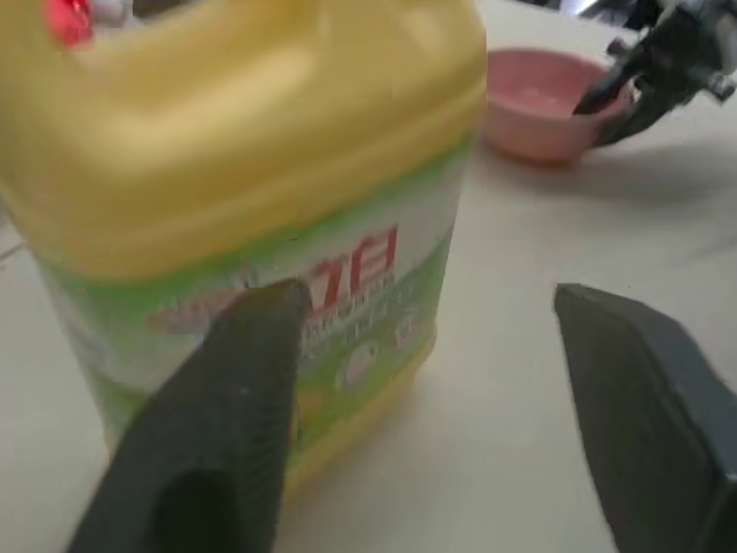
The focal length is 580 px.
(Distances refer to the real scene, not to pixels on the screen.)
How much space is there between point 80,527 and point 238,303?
0.041 metres

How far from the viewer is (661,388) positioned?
65mm

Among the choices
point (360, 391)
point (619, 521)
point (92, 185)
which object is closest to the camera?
point (619, 521)

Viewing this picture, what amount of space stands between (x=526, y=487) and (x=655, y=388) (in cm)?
18.2

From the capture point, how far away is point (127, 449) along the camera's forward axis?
6.8cm

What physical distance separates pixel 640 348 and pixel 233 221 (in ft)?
0.266

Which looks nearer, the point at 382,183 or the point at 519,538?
the point at 382,183

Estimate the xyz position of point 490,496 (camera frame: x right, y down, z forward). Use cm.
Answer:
(4.8, 8.6, 22.7)

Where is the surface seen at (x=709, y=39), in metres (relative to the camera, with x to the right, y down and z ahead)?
(0.217, -0.152, 0.357)

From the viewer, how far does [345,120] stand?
0.415 ft

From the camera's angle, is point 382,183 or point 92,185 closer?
point 92,185

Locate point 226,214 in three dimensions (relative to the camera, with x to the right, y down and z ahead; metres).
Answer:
(-0.029, -0.013, 0.118)

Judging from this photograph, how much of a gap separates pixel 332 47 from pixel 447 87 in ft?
0.106

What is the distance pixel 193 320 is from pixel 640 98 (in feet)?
1.222

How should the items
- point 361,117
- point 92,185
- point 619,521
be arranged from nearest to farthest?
point 619,521 < point 92,185 < point 361,117

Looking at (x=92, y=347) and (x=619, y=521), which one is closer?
(x=619, y=521)

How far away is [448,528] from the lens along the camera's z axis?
0.217 metres

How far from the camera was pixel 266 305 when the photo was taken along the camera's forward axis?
9.2 cm

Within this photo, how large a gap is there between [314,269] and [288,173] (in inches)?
1.24

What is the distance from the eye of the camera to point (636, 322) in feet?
0.247

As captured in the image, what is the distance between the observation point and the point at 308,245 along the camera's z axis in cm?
14.0

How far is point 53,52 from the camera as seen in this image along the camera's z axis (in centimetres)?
10.3

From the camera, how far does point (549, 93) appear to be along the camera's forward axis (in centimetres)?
46.0
